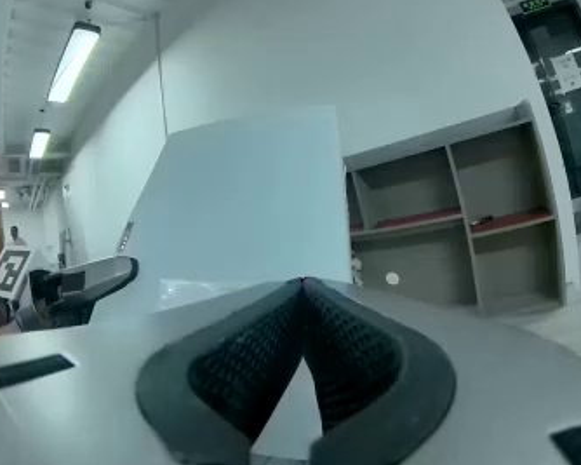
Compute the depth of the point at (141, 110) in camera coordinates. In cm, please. About 176.0 cm.
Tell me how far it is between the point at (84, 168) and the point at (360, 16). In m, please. About 3.698 m.
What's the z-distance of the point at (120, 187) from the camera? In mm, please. About 2210 mm.
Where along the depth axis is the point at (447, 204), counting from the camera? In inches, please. About 31.0 in.
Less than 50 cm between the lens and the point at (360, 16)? No.
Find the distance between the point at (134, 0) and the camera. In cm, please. About 128.1 cm.
